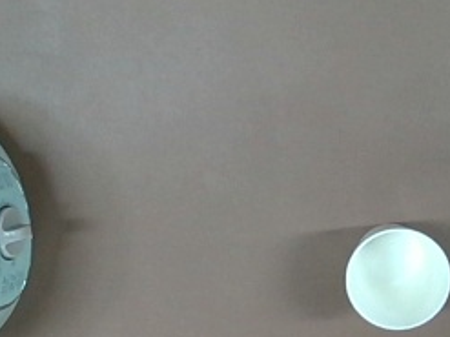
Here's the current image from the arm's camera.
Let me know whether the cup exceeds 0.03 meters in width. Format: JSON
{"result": true}
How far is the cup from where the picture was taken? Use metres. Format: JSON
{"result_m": 0.542}
